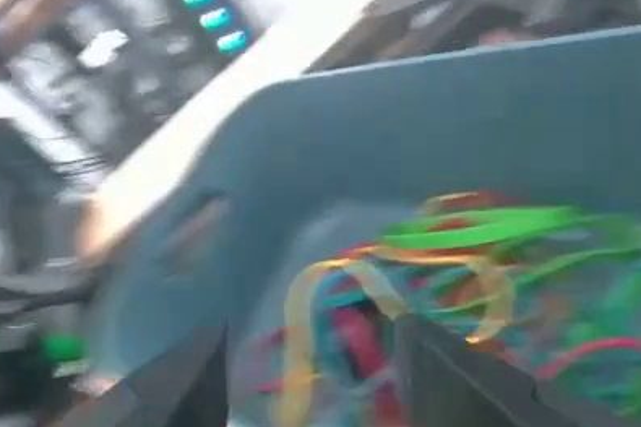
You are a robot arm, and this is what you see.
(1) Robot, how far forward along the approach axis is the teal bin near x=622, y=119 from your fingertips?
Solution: Around 7.4 cm forward.
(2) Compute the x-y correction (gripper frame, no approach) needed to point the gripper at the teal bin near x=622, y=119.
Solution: You'd move 10.1 cm right and 3.7 cm up.
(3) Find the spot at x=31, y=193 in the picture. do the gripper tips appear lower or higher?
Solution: In the picture, the gripper tips appear lower than the spot at x=31, y=193.
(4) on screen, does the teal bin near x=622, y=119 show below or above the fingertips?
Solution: The teal bin near x=622, y=119 appears above the fingertips in the image.
